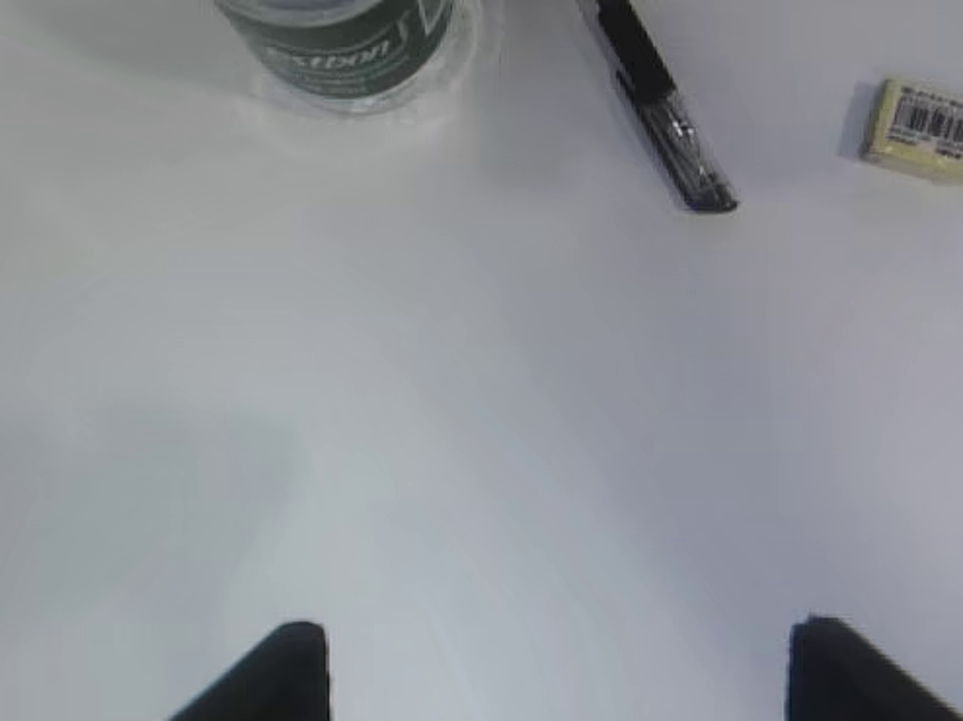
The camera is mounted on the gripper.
**Question:** Camera's view: is leftward or rightward the way to push the yellow eraser so it ends up touching the bottle seen at (361, 57)? Format: JSON
**Answer:** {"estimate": "leftward"}

**Question:** With a horizontal ruler's zero at the left edge of the photo, which has the smaller reading, the yellow eraser or the bottle seen at (361, 57)? Format: JSON
**Answer:** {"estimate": "the bottle"}

